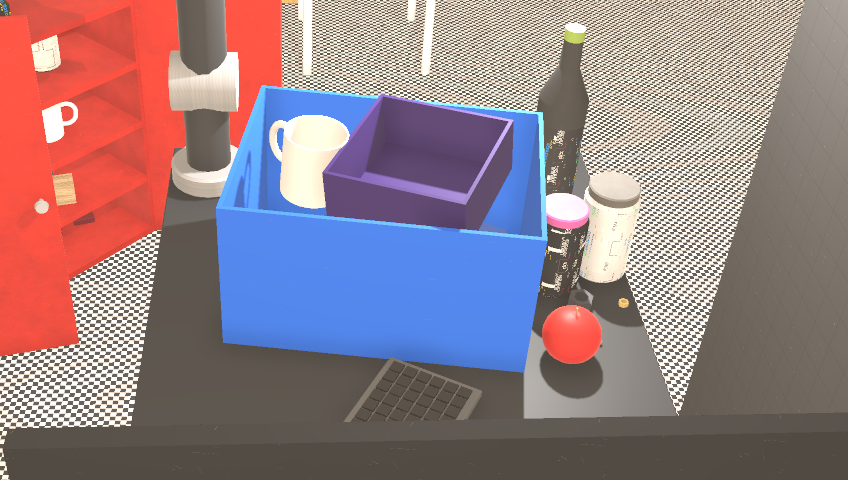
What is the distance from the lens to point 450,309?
140.1cm

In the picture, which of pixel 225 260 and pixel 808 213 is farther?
pixel 808 213

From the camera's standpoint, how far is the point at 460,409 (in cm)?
137.4

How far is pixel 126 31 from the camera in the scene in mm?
2492

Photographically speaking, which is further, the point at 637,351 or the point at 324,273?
the point at 637,351

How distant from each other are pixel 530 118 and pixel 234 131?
1212 mm

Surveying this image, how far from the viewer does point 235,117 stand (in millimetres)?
2589

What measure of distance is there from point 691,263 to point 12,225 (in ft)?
5.444

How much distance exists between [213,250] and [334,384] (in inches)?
12.78

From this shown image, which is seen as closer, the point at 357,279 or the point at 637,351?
the point at 357,279

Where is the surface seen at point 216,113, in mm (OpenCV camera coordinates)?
(-311, -189, 1655)

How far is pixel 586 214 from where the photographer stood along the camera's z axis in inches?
59.55

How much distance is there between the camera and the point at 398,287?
1385 millimetres

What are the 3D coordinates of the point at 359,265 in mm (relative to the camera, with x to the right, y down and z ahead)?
(-80, 32, 1367)

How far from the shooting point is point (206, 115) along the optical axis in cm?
165.0

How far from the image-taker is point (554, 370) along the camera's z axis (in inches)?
57.71

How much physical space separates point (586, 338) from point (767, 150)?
0.676m

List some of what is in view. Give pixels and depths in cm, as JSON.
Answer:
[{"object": "bottle", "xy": [564, 114], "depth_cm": 164.5}, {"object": "bin", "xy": [420, 163], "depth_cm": 152.1}]
